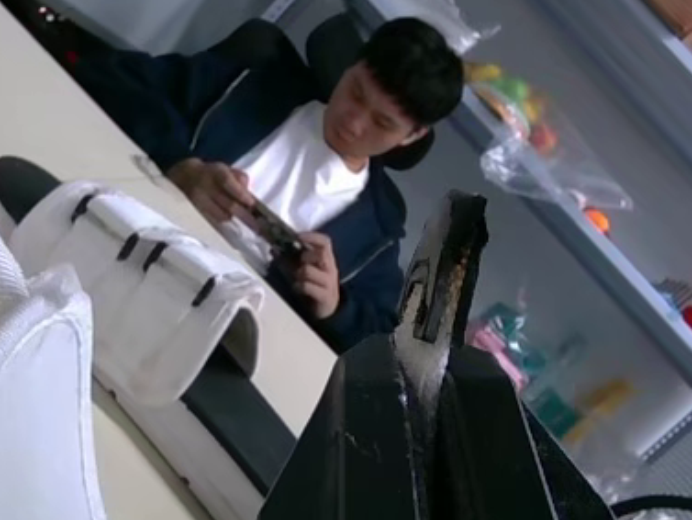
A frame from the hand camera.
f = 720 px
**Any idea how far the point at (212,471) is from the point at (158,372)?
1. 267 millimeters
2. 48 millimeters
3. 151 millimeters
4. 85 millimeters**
2. 48 millimeters

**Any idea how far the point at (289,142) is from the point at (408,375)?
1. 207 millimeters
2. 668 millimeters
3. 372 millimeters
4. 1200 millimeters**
4. 1200 millimeters

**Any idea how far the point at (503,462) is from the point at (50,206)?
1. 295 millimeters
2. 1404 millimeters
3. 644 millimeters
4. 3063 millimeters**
1. 295 millimeters

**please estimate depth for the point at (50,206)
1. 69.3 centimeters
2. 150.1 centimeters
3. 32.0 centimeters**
3. 32.0 centimeters

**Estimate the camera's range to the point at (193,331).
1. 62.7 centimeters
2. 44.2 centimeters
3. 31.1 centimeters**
3. 31.1 centimeters

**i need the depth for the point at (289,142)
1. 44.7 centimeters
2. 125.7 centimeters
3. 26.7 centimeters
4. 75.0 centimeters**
2. 125.7 centimeters

